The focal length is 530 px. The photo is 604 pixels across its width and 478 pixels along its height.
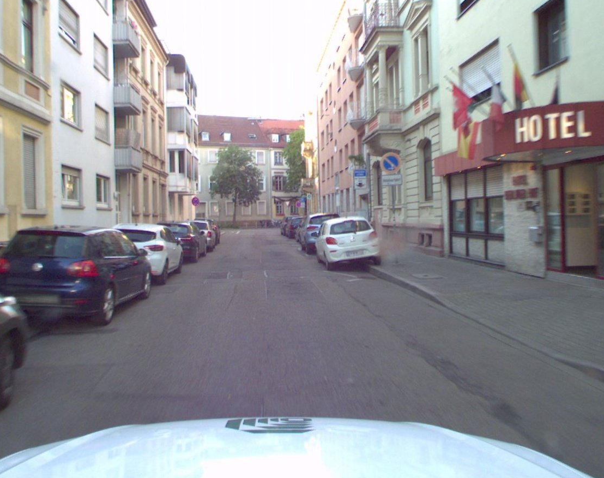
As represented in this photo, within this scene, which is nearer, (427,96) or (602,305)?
(602,305)

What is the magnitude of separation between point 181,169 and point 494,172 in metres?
28.5

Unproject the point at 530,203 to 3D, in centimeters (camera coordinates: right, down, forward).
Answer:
(482, -77, 1169)

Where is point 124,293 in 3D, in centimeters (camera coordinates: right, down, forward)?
(-314, 95, 906)

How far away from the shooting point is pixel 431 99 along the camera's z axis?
1747cm

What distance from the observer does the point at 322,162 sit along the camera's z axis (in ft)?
150

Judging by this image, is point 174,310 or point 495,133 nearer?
point 174,310

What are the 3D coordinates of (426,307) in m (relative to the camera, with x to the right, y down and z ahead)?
(2.07, 1.14, 9.26)

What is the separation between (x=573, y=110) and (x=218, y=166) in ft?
203

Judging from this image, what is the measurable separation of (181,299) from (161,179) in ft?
77.0

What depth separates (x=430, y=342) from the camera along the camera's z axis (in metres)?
6.74

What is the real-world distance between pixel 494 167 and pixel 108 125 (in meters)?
15.4

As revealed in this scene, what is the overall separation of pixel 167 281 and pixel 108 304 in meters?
5.10

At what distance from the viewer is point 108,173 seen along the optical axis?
21089mm

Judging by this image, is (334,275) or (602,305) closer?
(602,305)

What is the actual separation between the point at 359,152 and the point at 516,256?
59.7 feet

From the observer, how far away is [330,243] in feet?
50.7

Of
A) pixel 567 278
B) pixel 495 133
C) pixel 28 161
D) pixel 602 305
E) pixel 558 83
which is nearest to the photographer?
pixel 602 305

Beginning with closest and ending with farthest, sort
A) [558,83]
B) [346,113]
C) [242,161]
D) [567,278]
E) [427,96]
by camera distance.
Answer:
[558,83] < [567,278] < [427,96] < [346,113] < [242,161]

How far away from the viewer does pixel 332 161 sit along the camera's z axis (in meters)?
40.7

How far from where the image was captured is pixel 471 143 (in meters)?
11.6

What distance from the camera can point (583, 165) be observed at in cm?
1134

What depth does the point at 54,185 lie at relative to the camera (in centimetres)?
1530
